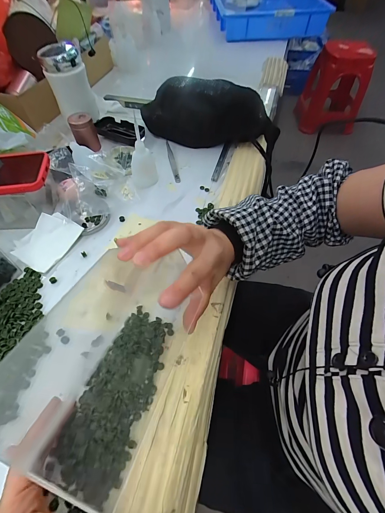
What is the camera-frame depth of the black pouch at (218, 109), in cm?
52.4
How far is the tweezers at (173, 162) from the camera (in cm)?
51.2
